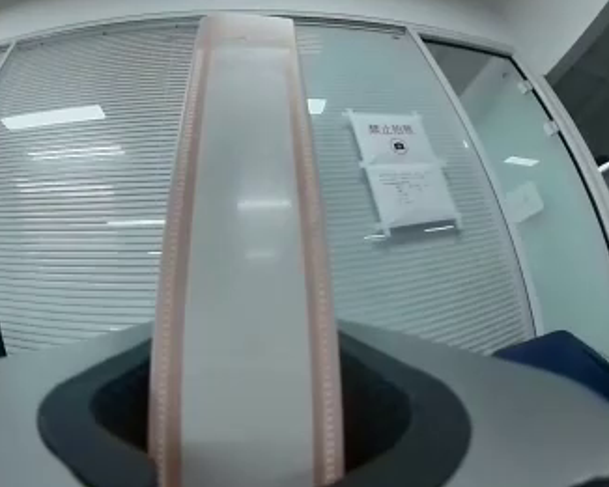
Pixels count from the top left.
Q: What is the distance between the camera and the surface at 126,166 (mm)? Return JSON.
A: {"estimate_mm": 753}
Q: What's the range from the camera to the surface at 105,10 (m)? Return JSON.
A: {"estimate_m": 0.877}
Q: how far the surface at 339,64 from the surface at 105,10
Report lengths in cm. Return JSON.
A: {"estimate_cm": 123.7}
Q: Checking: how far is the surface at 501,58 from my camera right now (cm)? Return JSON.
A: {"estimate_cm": 155.0}
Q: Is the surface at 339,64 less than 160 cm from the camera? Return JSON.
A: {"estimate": true}
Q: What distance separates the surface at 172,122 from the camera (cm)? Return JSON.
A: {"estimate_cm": 82.9}
